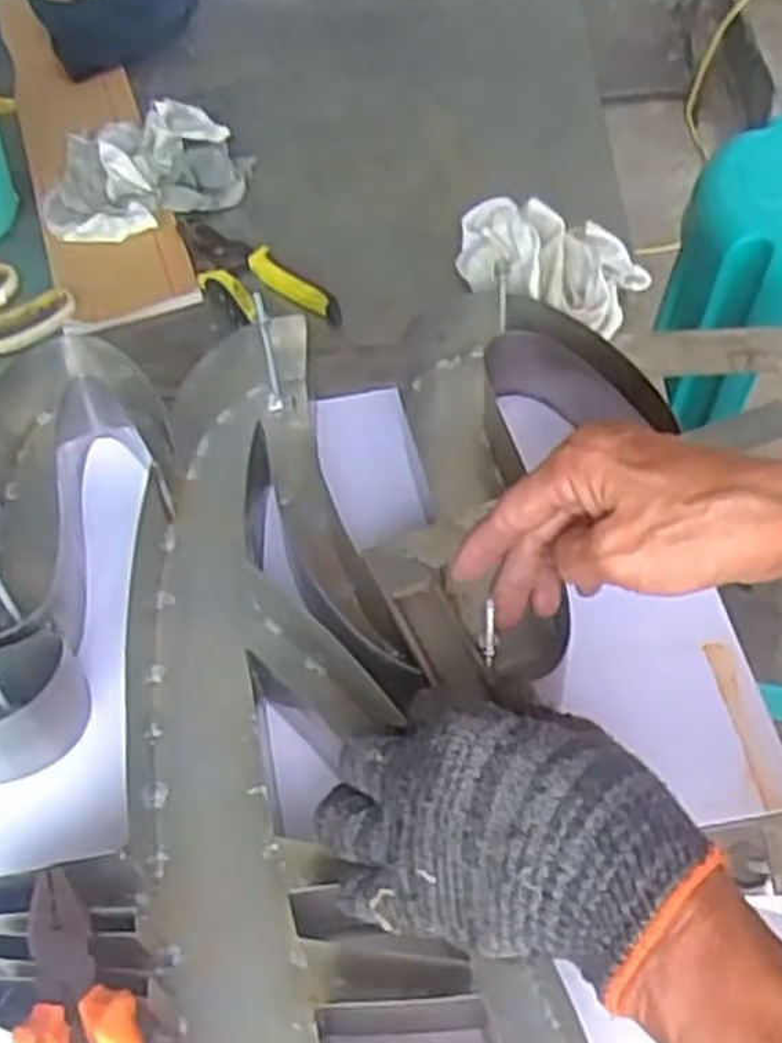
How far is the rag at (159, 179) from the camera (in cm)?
82.3
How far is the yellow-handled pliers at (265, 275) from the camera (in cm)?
74.5
